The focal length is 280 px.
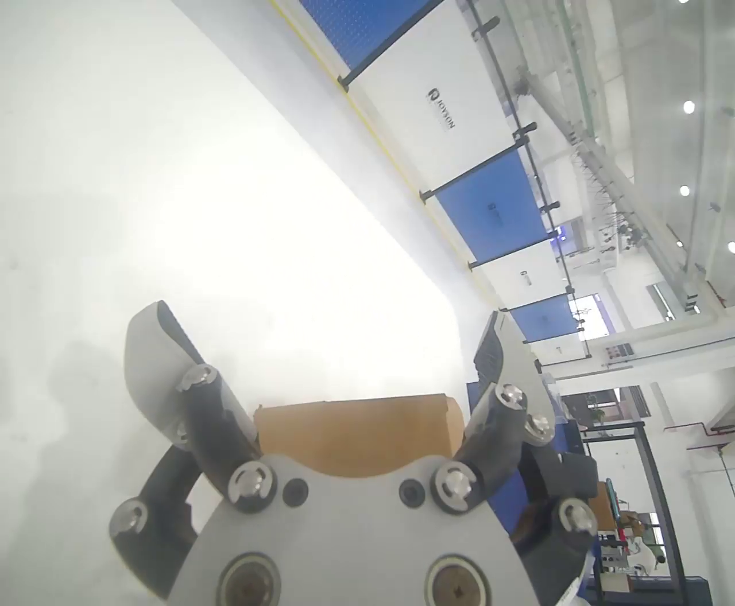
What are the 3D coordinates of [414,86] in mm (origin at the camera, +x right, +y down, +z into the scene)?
(532, -2006, 2460)

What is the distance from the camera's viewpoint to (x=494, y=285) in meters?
4.28

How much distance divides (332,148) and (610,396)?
6.80 meters

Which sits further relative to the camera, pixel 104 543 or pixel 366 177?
pixel 366 177

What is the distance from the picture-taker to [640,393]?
16.174ft

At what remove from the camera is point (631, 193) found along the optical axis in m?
4.74

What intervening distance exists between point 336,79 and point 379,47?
17.73 inches

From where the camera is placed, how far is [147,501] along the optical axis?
67mm

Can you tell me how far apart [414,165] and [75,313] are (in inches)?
132.54

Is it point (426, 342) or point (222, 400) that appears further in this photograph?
point (426, 342)

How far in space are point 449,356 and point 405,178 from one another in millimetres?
2906

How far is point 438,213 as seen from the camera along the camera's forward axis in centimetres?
342.7

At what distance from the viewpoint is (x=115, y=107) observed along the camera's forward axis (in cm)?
21.3

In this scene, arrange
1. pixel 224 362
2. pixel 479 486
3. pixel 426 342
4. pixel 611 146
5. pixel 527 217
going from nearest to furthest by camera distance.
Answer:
pixel 479 486
pixel 224 362
pixel 426 342
pixel 527 217
pixel 611 146

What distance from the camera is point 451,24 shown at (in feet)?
6.76

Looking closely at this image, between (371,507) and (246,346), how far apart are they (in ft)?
0.70

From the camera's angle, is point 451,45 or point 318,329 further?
point 451,45

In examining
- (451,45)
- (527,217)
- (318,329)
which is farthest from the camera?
(527,217)

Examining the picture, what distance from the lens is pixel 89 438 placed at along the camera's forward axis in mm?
145

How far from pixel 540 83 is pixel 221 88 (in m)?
6.07

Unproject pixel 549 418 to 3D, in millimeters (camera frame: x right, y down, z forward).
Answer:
(60, 36, 83)

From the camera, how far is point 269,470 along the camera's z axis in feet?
0.20

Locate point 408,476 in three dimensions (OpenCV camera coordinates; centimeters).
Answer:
(1.2, 4.1, 6.3)
